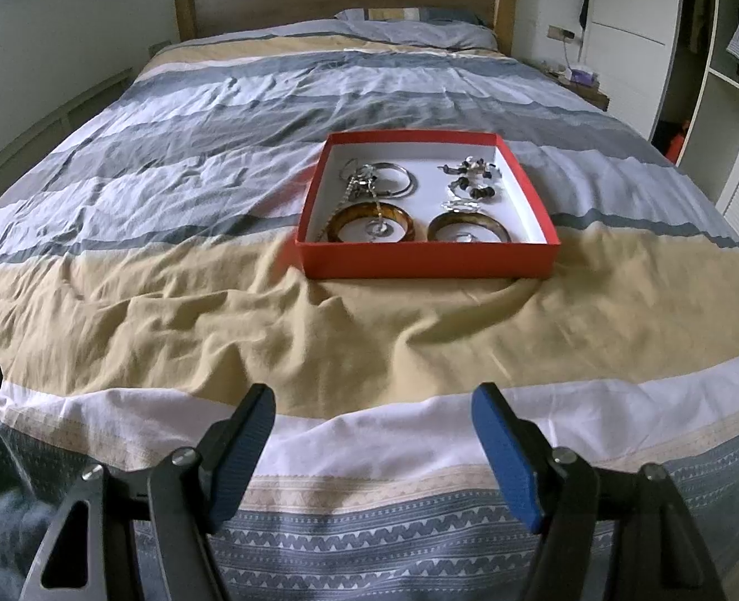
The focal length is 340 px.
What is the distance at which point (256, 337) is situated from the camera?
0.694 feet

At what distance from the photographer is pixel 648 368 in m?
0.191

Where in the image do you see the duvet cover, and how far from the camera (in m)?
(212,278), 0.256 m

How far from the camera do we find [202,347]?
21.4 cm

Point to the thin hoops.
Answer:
(399, 181)

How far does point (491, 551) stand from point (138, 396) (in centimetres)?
20.7

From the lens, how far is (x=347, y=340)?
0.213 meters

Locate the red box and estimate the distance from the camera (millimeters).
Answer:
(429, 260), 244 millimeters

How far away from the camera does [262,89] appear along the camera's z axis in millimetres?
649

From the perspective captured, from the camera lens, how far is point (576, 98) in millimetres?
670

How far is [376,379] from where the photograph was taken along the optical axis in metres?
0.203

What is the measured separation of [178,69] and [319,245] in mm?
1392

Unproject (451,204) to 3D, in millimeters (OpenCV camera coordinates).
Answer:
(81, -95, 322)

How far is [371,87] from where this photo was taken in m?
0.623

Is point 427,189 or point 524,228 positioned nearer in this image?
point 524,228

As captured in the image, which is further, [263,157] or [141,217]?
[263,157]

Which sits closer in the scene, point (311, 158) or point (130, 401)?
point (130, 401)

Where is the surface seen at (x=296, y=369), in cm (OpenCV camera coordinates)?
(-4.3, 4.1, 19.7)

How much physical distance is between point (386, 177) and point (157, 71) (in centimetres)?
140.8

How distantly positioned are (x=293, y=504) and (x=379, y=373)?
9.4 cm
